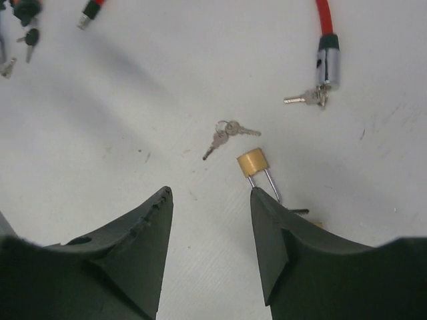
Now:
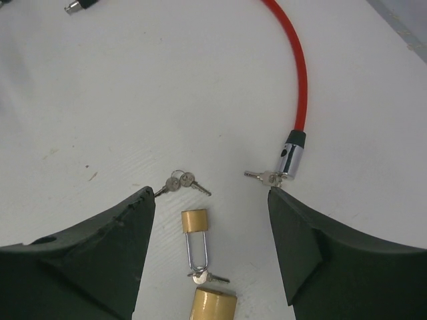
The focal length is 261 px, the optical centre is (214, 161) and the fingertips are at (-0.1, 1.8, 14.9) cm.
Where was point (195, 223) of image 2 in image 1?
[254, 163]
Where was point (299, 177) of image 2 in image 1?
[344, 81]
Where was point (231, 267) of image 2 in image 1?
[305, 196]
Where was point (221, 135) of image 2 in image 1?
[251, 75]
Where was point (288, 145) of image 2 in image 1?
[321, 52]
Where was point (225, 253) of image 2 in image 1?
[294, 184]
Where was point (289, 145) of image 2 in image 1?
[322, 52]
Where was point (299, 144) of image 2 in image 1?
[332, 46]
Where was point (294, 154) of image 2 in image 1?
[330, 57]
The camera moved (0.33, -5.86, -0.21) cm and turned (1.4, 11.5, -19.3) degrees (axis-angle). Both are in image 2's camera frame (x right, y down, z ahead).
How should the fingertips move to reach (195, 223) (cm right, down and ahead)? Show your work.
Match in image 1: (254, 163)
Lens distortion: small
Without the rotation = (254, 163) rotated by (-1.4, -11.5, 19.3) degrees = (198, 174)
Shift in y = 174 - 223 = -49 px
Pixels from centre = 174 - 161 = 13 px
Depth = (focal length × move down - pixels from centre × move ahead) / shift = (261 × (-5.86) - 13 × (-0.21)) / (-49) = (-1529.46 - (-2.73)) / (-49) = -1526.73 / (-49) = 31.2 cm
Right of the camera = (x - centre x) × depth / focal length = (195 - 214) × 31.2 / 261 = -2.3 cm
Down from the camera = (y - centre y) × depth / focal length = (223 - 161) × 31.2 / 261 = 7.4 cm
Offset = (right, down, depth) - fingertips = (-2.3, 7.4, 31.2) - (-0.1, 1.8, 14.9) = (-2.2, 5.6, 16.3) cm
Is that point where the fingertips would close? no
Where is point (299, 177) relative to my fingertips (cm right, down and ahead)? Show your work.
Match in image 1: (344, 81)
Lens distortion: small
Without the rotation = (344, 81) rotated by (-1.4, -11.5, 19.3) degrees = (300, 129)
Shift in y = 129 - 177 = -48 px
Pixels from centre = 129 - 161 = -32 px
Depth = (focal length × move down - pixels from centre × move ahead) / shift = (261 × (-5.86) - (-32) × (-0.21)) / (-48) = (-1529.46 - 6.72) / (-48) = -1536.18 / (-48) = 32.0 cm
Right of the camera ≈ 10.6 cm
Down from the camera ≈ 1.9 cm
Offset = (right, down, depth) - fingertips = (10.6, 1.9, 32.0) - (-0.1, 1.8, 14.9) = (10.7, 0.1, 17.1) cm
Is that point where the fingertips would close? no
